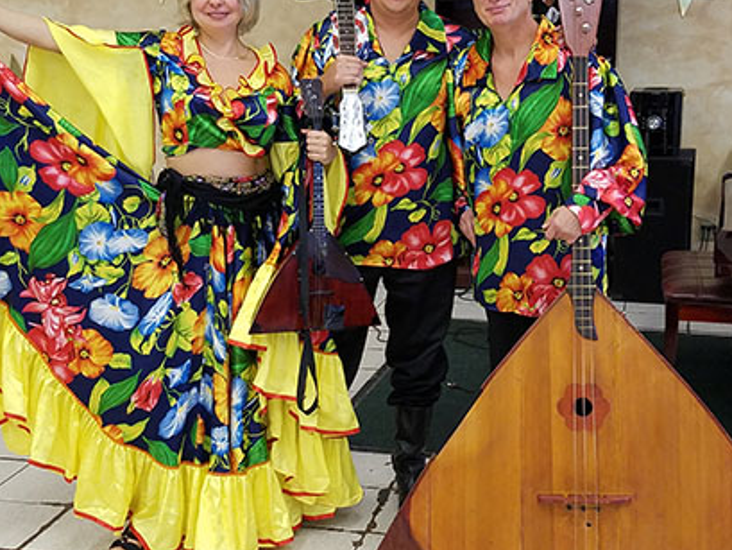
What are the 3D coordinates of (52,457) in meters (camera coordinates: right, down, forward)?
(-0.77, 0.45, 2.62)

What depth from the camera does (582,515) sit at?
91.5 inches

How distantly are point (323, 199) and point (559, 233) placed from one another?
1.86ft

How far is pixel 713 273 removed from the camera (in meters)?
3.58

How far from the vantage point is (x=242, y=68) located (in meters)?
2.54

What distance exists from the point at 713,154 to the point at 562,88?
3155 millimetres

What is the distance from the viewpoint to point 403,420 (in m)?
2.85

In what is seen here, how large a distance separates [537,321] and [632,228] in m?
0.33

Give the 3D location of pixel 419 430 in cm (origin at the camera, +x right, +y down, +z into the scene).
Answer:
(14, 41, 285)

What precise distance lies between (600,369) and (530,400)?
0.16 m

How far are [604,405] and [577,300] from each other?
237 mm

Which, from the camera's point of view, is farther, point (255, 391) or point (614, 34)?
point (614, 34)

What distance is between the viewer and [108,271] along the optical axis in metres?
2.57

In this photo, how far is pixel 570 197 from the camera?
94.8 inches

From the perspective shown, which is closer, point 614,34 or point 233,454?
point 233,454

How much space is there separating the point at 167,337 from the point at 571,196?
40.0 inches

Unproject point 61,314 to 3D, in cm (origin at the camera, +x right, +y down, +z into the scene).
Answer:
(-73, 9, 257)

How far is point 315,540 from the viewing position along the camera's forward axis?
274 centimetres

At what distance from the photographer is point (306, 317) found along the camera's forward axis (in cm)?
251

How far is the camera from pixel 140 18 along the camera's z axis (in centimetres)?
584
